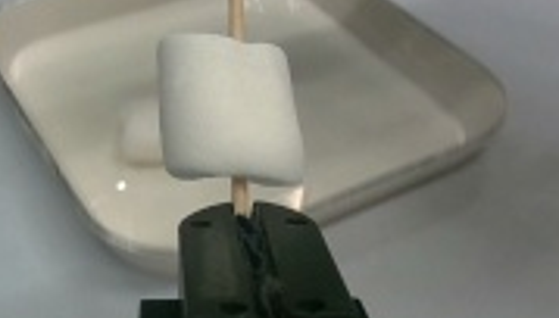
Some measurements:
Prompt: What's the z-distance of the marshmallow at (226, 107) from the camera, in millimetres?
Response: 126 millimetres

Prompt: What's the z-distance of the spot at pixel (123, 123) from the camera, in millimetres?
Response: 232 millimetres

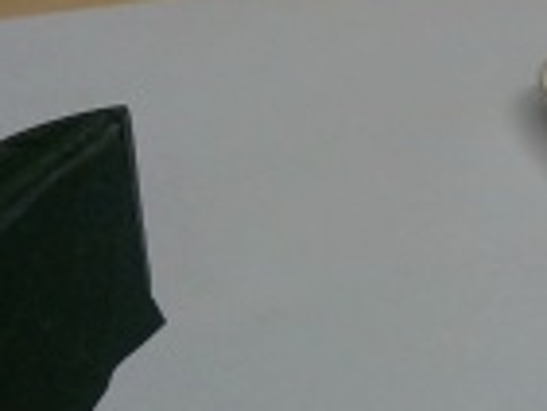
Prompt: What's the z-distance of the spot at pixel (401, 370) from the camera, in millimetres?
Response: 252 millimetres

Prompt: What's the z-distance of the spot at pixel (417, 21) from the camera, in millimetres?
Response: 413 millimetres

